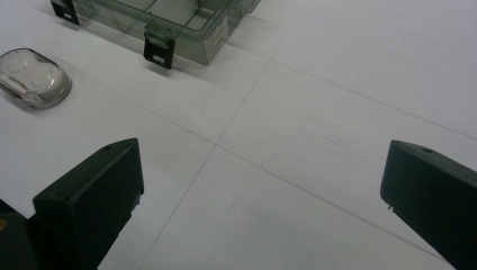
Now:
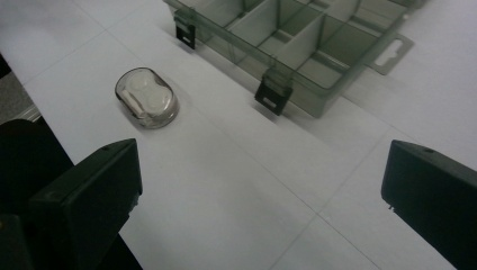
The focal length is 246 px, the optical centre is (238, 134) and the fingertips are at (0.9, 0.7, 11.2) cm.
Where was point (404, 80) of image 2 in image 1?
[276, 20]
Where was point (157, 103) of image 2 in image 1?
[42, 80]
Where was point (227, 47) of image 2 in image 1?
[110, 16]
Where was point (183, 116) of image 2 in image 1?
[78, 90]
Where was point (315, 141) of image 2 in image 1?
[207, 85]
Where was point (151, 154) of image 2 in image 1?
[48, 133]
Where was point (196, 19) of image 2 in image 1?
out of view
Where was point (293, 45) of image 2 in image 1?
[167, 0]
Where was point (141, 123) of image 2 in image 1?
[29, 104]
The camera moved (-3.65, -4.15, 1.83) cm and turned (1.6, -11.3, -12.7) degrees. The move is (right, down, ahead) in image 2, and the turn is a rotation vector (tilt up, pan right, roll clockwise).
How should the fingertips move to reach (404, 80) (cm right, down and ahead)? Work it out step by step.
In image 1: (276, 20)
Lens distortion: small
Without the rotation = (276, 20) rotated by (-1.6, 11.3, 12.7) degrees = (352, 39)
Parallax in x = 352 − 404 = -52 px
Pixels from centre = 352 − 238 = 114 px
Depth = (focal length × move right − pixels from centre × move ahead) ÷ parallax = (246 × (-3.65) − 114 × 1.83) ÷ (-52) = (-897.9 − 208.62) ÷ (-52) = -1106.52 ÷ (-52) = 21.3 cm
Right of the camera ≈ 14.6 cm
Down from the camera ≈ -4.8 cm
From the fingertips = (right, down, depth) − fingertips = (14.6, -4.8, 21.3) − (0.9, 0.7, 11.2) = (13.7, -5.5, 10.1) cm
Between the fingers? no
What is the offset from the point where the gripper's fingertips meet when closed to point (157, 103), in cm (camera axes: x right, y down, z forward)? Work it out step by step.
In image 1: (42, 80)
Lens distortion: small
Without the rotation = (42, 80) rotated by (-1.6, 11.3, 12.7) degrees = (125, 61)
Parallax in y = 61 − 103 = -42 px
Pixels from centre = 61 − 134 = -73 px
Depth = (focal length × move down − pixels from centre × move ahead) ÷ parallax = (246 × (-4.15) − (-73) × 1.83) ÷ (-42) = (-1020.9 − (-133.59)) ÷ (-42) = -887.31 ÷ (-42) = 21.1 cm
Right of the camera = (x − centre x) × depth ÷ focal length = (157 − 238) × 21.1 ÷ 246 = -6.9 cm
Down from the camera = (y − centre y) × depth ÷ focal length = (103 − 134) × 21.1 ÷ 246 = -2.7 cm
From the fingertips = (right, down, depth) − fingertips = (-6.9, -2.7, 21.1) − (0.9, 0.7, 11.2) = (-7.8, -3.4, 9.9) cm
Between the fingers? no
